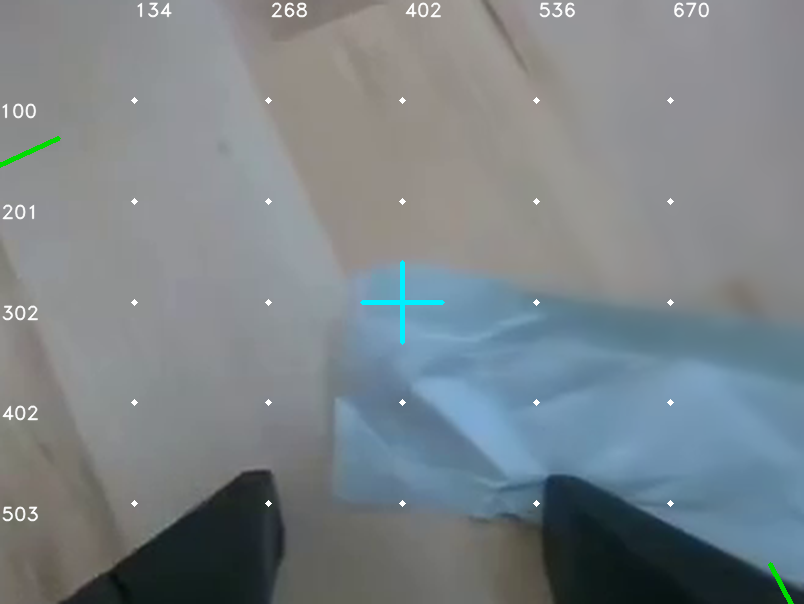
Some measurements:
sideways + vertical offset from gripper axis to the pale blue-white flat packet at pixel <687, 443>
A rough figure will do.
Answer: right: 33 millimeters, up: 13 millimeters
